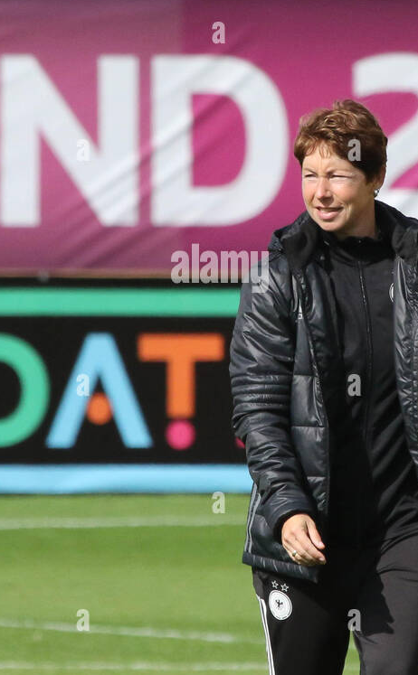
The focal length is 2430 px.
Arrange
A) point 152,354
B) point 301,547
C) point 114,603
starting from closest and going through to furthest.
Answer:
point 301,547
point 114,603
point 152,354

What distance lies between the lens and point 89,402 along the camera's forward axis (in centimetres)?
1329

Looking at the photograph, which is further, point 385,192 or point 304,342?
point 385,192

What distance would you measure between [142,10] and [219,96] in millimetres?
648

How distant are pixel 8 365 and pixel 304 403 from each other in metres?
7.49

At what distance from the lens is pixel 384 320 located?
591 centimetres

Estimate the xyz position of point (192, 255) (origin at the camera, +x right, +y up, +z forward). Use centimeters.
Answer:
(-9, 46, 1354)

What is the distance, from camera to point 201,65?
13.6 m

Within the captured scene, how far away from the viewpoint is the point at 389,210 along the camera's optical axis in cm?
606

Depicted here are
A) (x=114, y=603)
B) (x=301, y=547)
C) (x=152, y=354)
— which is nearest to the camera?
(x=301, y=547)

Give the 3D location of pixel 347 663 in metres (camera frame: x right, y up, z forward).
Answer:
(0.56, -1.31, 9.75)

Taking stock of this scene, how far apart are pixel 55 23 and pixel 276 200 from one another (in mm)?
1591

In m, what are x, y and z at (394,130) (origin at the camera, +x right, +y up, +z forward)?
(1.04, 1.16, 13.58)

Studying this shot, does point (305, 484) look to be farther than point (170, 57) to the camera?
No

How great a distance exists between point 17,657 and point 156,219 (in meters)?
4.32

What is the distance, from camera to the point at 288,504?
5746 mm

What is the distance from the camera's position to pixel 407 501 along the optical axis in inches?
234

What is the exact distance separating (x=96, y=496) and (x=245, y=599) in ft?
9.54

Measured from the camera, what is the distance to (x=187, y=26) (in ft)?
44.6

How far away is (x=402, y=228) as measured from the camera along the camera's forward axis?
5.98 metres

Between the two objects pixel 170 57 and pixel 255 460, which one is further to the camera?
pixel 170 57

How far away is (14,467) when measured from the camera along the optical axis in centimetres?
1331

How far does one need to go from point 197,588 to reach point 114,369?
2.15m
